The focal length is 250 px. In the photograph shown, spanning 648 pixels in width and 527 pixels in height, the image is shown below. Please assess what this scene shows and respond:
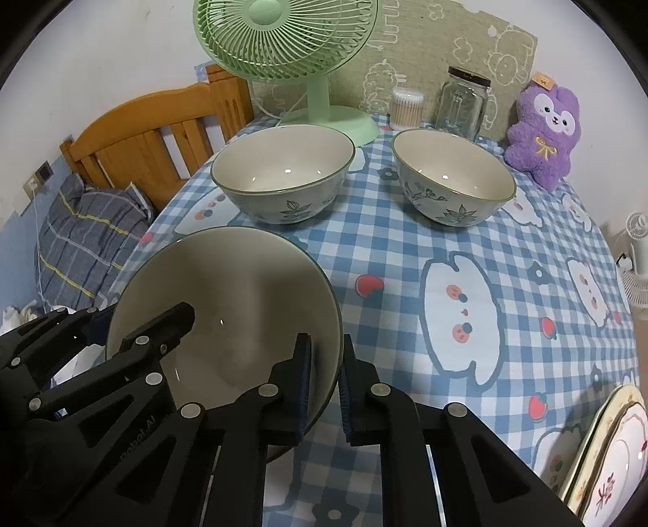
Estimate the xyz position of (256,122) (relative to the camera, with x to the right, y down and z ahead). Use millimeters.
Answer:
(-128, -303, 404)

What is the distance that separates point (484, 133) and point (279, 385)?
21.65 inches

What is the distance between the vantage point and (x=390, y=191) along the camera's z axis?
26.2 cm

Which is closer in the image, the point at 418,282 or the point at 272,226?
the point at 418,282

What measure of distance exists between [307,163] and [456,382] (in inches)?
9.33

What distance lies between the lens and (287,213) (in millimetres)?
186

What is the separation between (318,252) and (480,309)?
0.489 feet

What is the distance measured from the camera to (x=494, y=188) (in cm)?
19.2

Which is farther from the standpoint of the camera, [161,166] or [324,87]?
[161,166]

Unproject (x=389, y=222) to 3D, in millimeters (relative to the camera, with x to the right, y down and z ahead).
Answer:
(66, -55, 234)

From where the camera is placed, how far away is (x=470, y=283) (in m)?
0.191

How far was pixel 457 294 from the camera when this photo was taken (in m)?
0.186

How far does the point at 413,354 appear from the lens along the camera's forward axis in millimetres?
163

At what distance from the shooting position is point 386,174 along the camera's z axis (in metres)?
0.281

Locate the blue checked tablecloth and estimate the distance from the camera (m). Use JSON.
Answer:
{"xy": [405, 251], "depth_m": 0.213}

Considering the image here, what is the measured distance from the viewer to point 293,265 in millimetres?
133

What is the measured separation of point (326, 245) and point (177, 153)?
61.4 centimetres

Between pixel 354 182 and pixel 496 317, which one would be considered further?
pixel 354 182
